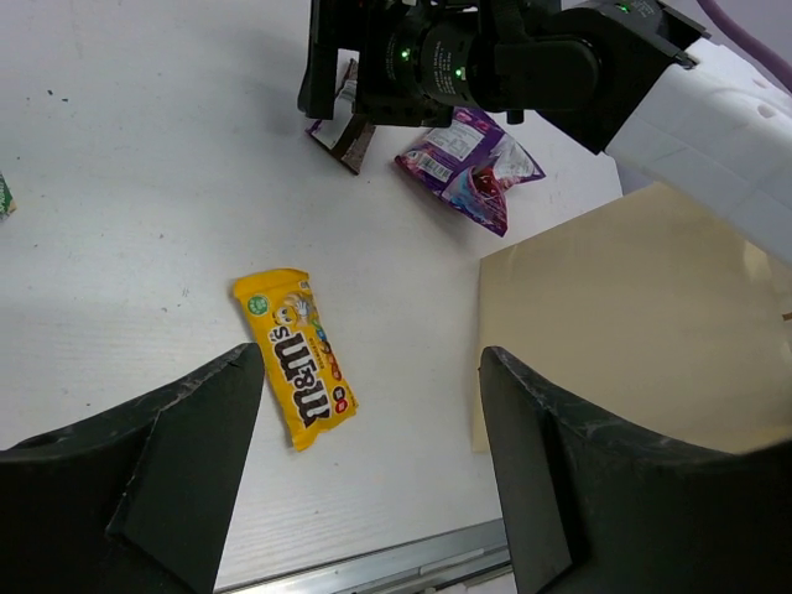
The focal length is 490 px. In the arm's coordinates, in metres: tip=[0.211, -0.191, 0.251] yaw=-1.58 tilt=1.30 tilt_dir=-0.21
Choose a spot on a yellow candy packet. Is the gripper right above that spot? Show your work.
Yellow candy packet: at (295, 361)
Spot straight below the gripper: (178, 422)
Gap right in the image ≈ 0.074 m
Gap up in the image ≈ 0.048 m
Image right, in the arm's axes = (cos(yaw), sin(yaw)) = (cos(-1.58), sin(-1.58)) = (-0.009, -1.000)
Image up, in the arm's axes = (-sin(yaw), cos(yaw)) = (1.000, -0.009)
Move = gap right × image right + gap up × image up = 0.074 × (-0.009, -1.000) + 0.048 × (1.000, -0.009) = (0.047, -0.074) m
Goal = tip + move = (0.211, -0.191) + (0.047, -0.074) = (0.258, -0.265) m
Length of the move = √(0.047² + (-0.074)²) = 0.088 m
Lined up (within 0.02 m)? 0.088 ≥ 0.02, so no
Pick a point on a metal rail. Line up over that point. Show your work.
Metal rail: at (371, 568)
Spot straight below the gripper: (178, 422)
Gap right in the image ≈ 0.160 m
Gap up in the image ≈ -0.103 m
Image right, in the arm's axes = (cos(yaw), sin(yaw)) = (cos(-1.58), sin(-1.58)) = (-0.009, -1.000)
Image up, in the arm's axes = (-sin(yaw), cos(yaw)) = (1.000, -0.009)
Move = gap right × image right + gap up × image up = 0.160 × (-0.009, -1.000) + (-0.103) × (1.000, -0.009) = (-0.104, -0.159) m
Goal = tip + move = (0.211, -0.191) + (-0.104, -0.159) = (0.107, -0.350) m
Length of the move = √((-0.104)² + (-0.159)²) = 0.190 m
Lined up before moving (within 0.02 m)? 0.190 ≥ 0.02, so no
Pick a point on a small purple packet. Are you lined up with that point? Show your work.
Small purple packet: at (468, 167)
Spot straight below the gripper: (178, 422)
Gap right in the image ≈ 0.232 m
Gap up in the image ≈ 0.265 m
Image right, in the arm's axes = (cos(yaw), sin(yaw)) = (cos(-1.58), sin(-1.58)) = (-0.009, -1.000)
Image up, in the arm's axes = (-sin(yaw), cos(yaw)) = (1.000, -0.009)
Move = gap right × image right + gap up × image up = 0.232 × (-0.009, -1.000) + 0.265 × (1.000, -0.009) = (0.263, -0.234) m
Goal = tip + move = (0.211, -0.191) + (0.263, -0.234) = (0.474, -0.425) m
Length of the move = √(0.263² + (-0.234)²) = 0.352 m
Lined up (within 0.02 m)? 0.352 ≥ 0.02, so no
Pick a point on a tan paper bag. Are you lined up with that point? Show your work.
Tan paper bag: at (631, 322)
Spot straight below the gripper: (178, 422)
Gap right in the image ≈ 0.258 m
Gap up in the image ≈ 0.071 m
Image right, in the arm's axes = (cos(yaw), sin(yaw)) = (cos(-1.58), sin(-1.58)) = (-0.009, -1.000)
Image up, in the arm's axes = (-sin(yaw), cos(yaw)) = (1.000, -0.009)
Move = gap right × image right + gap up × image up = 0.258 × (-0.009, -1.000) + 0.071 × (1.000, -0.009) = (0.069, -0.259) m
Goal = tip + move = (0.211, -0.191) + (0.069, -0.259) = (0.280, -0.450) m
Length of the move = √(0.069² + (-0.259)²) = 0.268 m
Lined up (within 0.02 m)? 0.268 ≥ 0.02, so no
